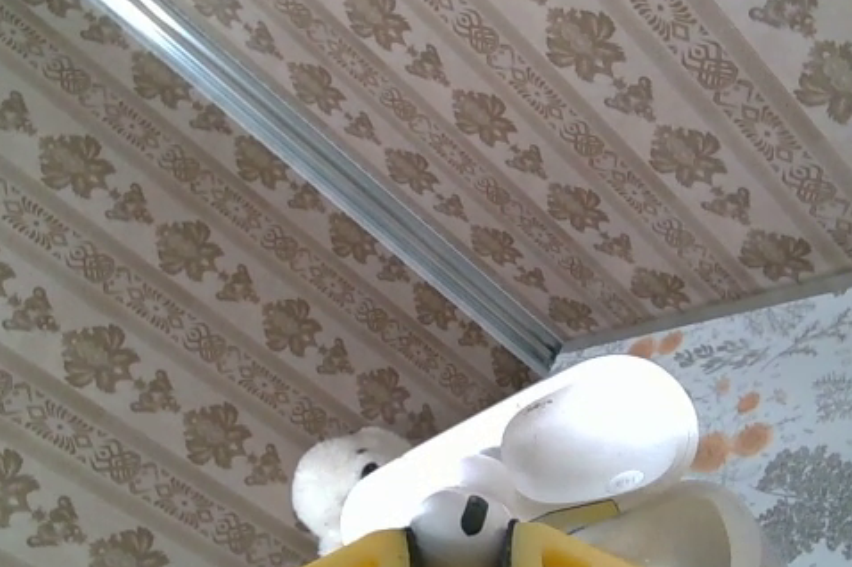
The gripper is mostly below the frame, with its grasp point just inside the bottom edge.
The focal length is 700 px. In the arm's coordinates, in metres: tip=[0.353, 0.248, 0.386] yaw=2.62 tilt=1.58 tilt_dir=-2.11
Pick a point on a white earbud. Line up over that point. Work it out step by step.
White earbud: pixel (458, 539)
Where the gripper would land: (459, 566)
Offset right in the image ≈ 0.005 m
Offset up in the image ≈ -0.003 m
Image right, in the arm's axes = (cos(yaw), sin(yaw)) = (cos(2.62), sin(2.62)) = (-0.867, 0.498)
Image up, in the arm's axes = (-sin(yaw), cos(yaw)) = (-0.498, -0.867)
Move = offset right · image right + offset up · image up = 0.005 · (-0.867, 0.498) + (-0.003) · (-0.498, -0.867) = (-0.003, 0.005) m
New position = tip + move = (0.353, 0.248) + (-0.003, 0.005) = (0.350, 0.253) m
Distance to move = √((-0.003)² + 0.005²) = 0.006 m
Lined up before moving (within 0.02 m)? 0.006 < 0.02, so yes
